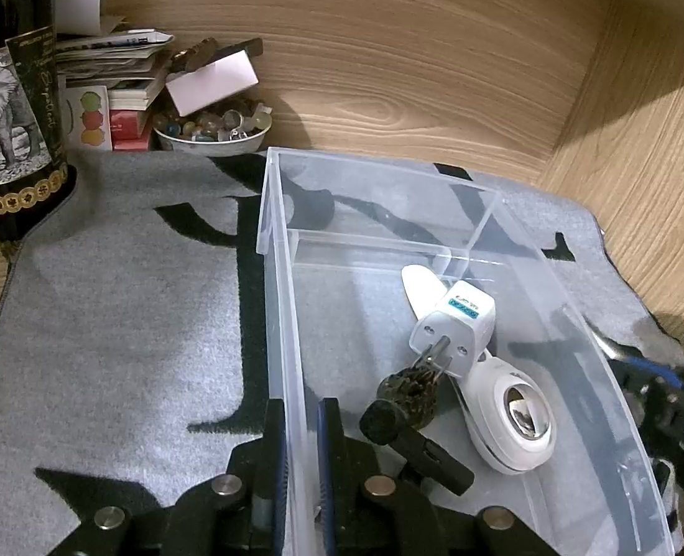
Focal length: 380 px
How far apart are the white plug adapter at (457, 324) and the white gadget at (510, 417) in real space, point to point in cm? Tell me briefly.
Somewhere around 5.4 cm.

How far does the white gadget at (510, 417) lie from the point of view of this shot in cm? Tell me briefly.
The white gadget at (510, 417) sits about 16.5 cm away.

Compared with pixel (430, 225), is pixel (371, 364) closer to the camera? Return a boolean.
true

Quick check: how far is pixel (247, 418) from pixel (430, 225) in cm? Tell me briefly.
Close to 17.5 cm.

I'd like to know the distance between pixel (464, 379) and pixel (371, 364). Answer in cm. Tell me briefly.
About 5.3 cm apart.

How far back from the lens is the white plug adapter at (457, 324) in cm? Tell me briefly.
17.2 cm.

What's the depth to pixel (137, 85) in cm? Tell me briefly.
23.6 cm, roughly.

